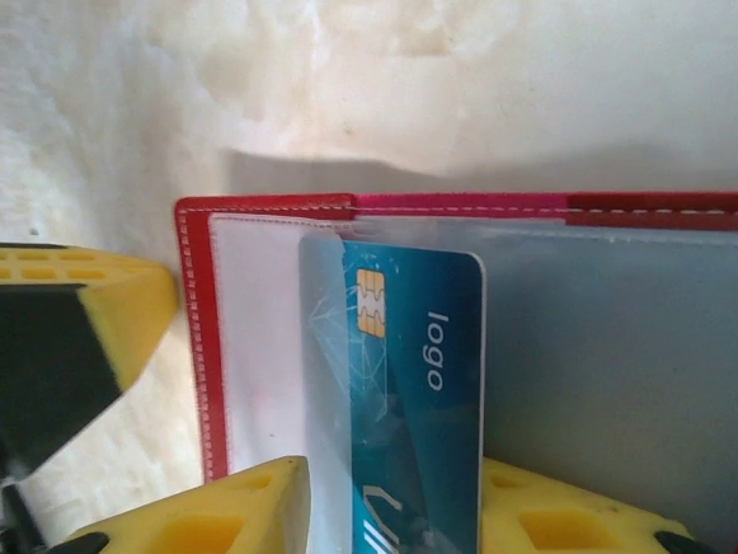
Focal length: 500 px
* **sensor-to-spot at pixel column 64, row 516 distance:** 316 mm
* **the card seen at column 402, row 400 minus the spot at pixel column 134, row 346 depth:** -73 mm
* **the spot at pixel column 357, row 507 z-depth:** 91 mm
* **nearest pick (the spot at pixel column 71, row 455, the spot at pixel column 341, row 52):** the spot at pixel column 341, row 52
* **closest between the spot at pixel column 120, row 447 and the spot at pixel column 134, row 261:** the spot at pixel column 134, row 261
